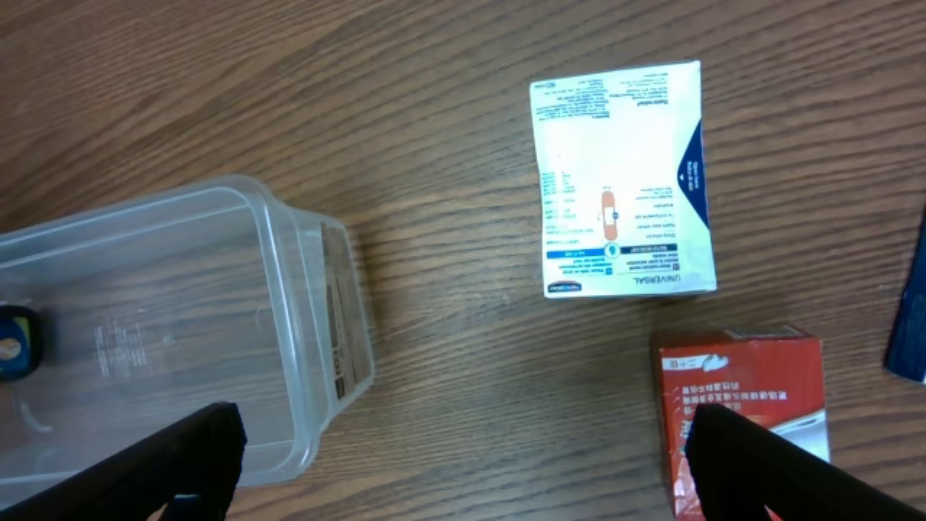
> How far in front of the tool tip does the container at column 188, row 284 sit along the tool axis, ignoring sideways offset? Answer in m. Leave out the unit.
0.214
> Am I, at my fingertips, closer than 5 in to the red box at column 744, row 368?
No
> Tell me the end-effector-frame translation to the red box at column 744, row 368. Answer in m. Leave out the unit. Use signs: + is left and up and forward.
[-0.135, -0.068, 0.109]
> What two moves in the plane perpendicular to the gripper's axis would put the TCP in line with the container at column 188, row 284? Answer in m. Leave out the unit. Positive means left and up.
[0.189, -0.080]
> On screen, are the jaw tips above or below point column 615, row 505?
Above
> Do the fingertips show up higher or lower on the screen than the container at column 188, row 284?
Lower
